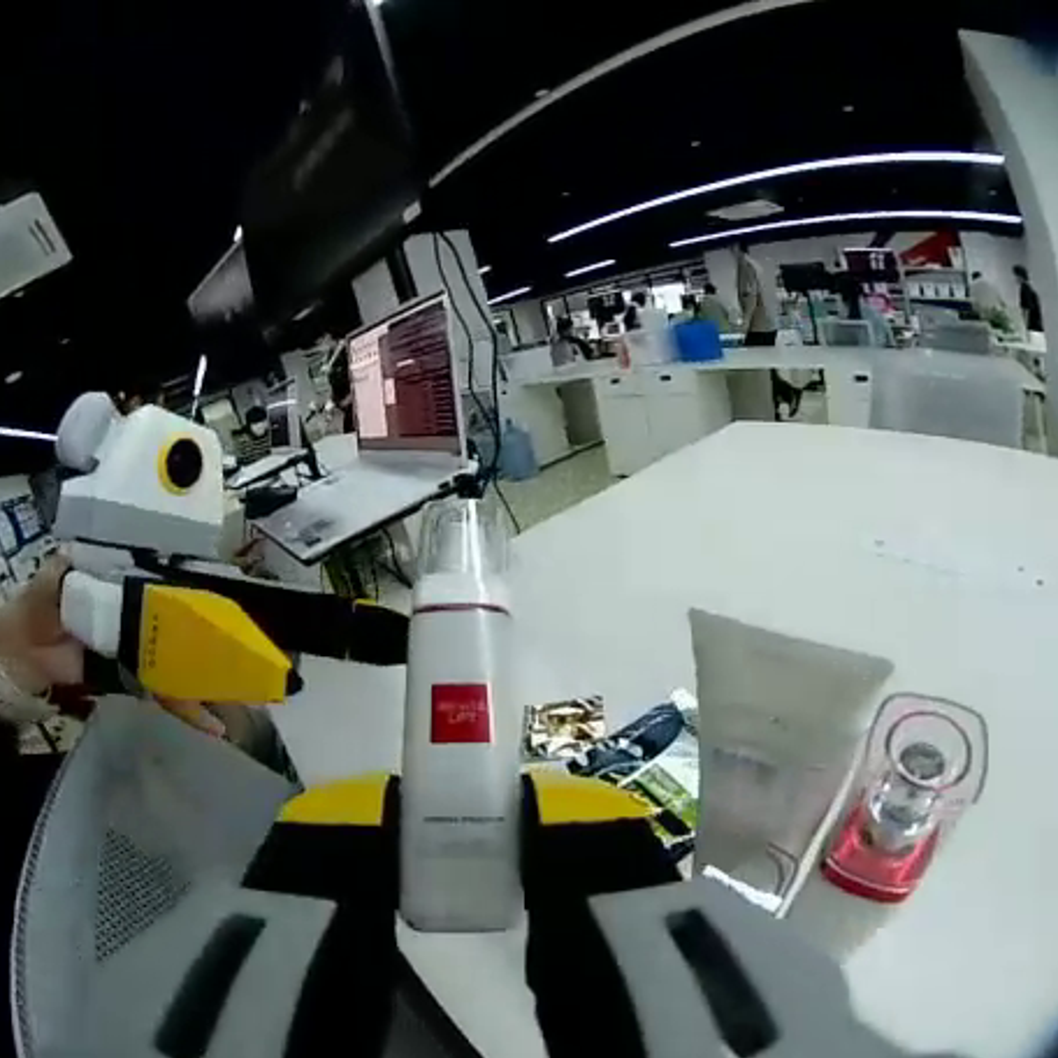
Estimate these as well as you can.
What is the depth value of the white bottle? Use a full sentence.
Measured from the camera, the white bottle is 4.3 inches away.
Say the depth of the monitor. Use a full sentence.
From the viewpoint of this photo, the monitor is 26.1 inches away.
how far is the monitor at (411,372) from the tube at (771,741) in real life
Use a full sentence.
Measured in 3D, the distance from the tube to the monitor is 25.8 inches.
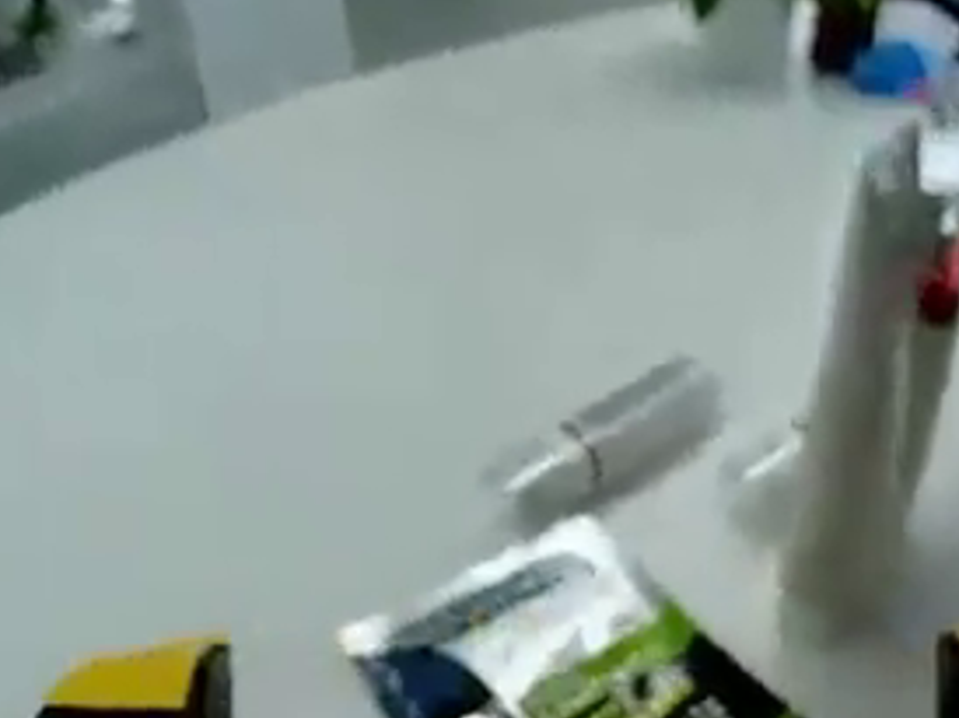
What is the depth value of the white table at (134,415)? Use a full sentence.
Measured from the camera, the white table is 15.8 inches away.
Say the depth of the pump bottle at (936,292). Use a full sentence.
From the viewpoint of this photo, the pump bottle at (936,292) is 8.4 inches away.
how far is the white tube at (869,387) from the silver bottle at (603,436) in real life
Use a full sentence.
Measured in 3D, the distance from the silver bottle at (603,436) to the white tube is 6.2 inches.
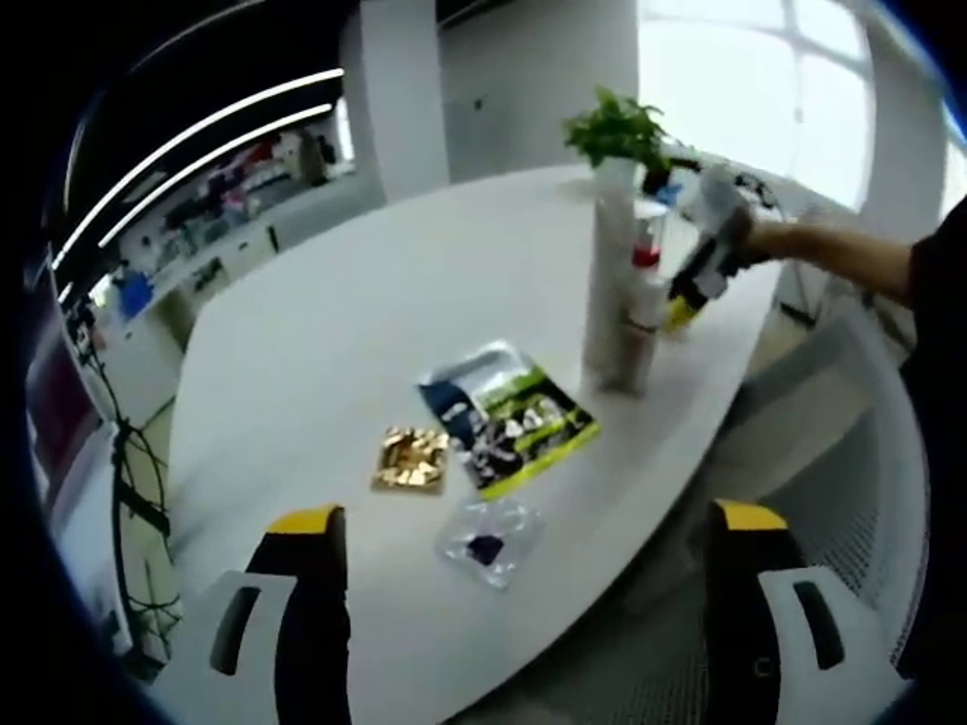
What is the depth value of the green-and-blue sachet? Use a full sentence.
Measured from the camera, the green-and-blue sachet is 11.2 inches away.
